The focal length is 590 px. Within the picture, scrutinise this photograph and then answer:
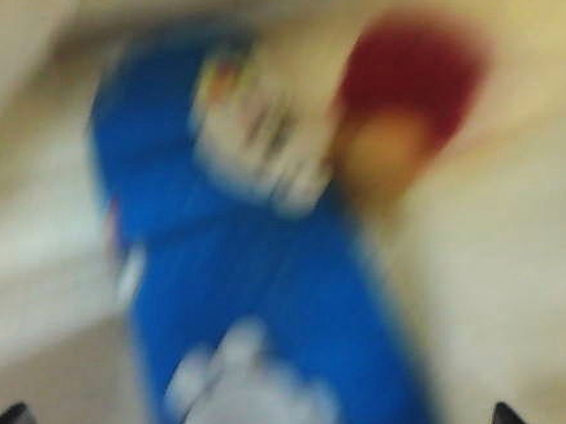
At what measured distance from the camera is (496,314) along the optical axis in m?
0.197

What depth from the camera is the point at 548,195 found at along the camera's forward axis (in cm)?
21.9

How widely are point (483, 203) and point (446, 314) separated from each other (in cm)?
4.6

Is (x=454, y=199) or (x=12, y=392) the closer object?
(x=12, y=392)

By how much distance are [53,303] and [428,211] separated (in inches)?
4.94

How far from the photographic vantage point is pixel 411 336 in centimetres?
19.0

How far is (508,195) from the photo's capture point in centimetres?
21.7

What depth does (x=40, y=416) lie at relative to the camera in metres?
0.167

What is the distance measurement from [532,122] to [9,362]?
0.662ft

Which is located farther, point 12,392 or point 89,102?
point 89,102

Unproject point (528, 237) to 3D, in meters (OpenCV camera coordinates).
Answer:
(0.089, 0.009, 0.211)

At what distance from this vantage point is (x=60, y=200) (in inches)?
7.59

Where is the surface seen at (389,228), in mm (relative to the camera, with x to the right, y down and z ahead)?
(37, 6, 205)

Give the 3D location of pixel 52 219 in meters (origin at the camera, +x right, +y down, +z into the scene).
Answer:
(-0.072, 0.002, 0.190)

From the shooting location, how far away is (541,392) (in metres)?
0.189

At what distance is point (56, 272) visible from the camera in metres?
0.183

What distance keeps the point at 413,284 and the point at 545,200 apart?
0.214 feet

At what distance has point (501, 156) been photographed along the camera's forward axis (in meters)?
0.224
